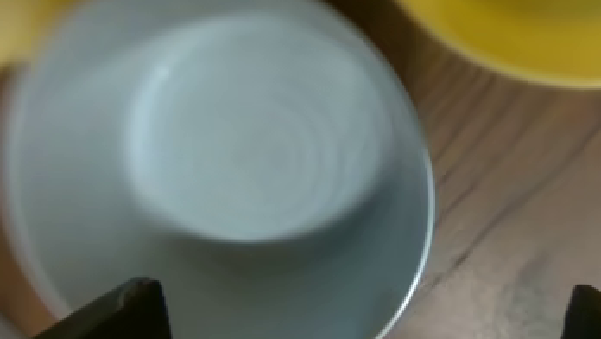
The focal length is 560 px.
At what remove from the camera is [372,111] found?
0.595ft

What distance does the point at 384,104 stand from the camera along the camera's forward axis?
0.589 feet

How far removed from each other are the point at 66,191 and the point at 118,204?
22mm

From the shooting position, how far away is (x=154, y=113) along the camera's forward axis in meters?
0.20

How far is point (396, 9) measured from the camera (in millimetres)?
171

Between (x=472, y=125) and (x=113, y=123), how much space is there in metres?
0.12

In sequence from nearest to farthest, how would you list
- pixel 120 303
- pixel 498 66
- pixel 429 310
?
pixel 120 303, pixel 498 66, pixel 429 310

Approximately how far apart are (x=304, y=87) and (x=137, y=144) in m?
0.07

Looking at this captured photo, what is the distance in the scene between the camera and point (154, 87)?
0.647 feet

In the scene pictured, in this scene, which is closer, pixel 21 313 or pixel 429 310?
pixel 429 310

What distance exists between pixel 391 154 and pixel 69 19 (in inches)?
4.00

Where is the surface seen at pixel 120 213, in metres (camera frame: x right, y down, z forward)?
(-0.061, 0.015, 0.201)

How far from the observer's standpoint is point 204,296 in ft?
0.64

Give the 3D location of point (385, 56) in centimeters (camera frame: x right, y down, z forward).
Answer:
(2.8, -3.6, 17.6)

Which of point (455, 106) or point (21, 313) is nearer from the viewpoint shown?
point (455, 106)

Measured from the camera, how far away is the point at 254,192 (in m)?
0.20

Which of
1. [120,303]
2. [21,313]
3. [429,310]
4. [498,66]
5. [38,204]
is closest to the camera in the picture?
[120,303]

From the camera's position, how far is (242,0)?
0.17 meters

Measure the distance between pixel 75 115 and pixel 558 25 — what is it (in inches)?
5.76

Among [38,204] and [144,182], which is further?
[144,182]

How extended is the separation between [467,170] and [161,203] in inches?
4.26

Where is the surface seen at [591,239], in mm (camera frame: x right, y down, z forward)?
(94, 23, 175)

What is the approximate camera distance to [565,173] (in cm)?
17.2
